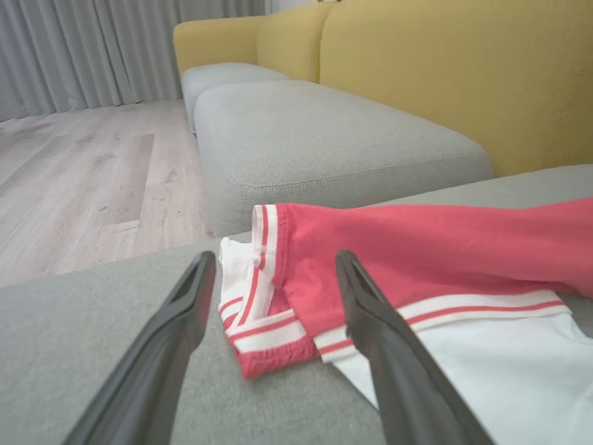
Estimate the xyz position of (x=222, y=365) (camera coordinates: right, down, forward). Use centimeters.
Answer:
(-4.4, 8.4, 17.0)

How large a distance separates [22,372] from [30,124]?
3240 millimetres

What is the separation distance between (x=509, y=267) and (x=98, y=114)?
3.212 metres

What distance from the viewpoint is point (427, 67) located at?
0.828 meters

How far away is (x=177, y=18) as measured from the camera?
281.7cm

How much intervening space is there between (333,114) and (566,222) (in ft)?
1.966

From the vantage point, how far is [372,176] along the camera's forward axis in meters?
0.547

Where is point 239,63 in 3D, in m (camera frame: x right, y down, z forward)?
(-0.426, -1.194, 2.282)

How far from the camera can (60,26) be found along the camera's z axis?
8.255 feet

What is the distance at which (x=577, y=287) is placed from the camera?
195 mm

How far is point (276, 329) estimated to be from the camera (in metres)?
0.172

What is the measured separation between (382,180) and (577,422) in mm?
444

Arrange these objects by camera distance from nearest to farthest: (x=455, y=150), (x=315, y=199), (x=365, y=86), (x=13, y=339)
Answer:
1. (x=13, y=339)
2. (x=315, y=199)
3. (x=455, y=150)
4. (x=365, y=86)

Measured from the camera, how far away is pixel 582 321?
7.60 inches

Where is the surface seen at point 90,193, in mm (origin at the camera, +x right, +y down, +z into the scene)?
(-889, -129, 1235)

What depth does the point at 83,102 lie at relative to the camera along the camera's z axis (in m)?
2.844

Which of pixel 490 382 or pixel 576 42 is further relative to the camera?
pixel 576 42

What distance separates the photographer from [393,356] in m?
0.068

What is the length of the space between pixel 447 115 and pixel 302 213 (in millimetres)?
728

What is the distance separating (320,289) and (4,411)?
0.642 feet

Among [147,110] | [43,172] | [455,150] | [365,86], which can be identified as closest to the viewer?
[455,150]

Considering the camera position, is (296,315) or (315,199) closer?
(296,315)

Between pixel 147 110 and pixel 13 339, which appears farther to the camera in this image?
pixel 147 110
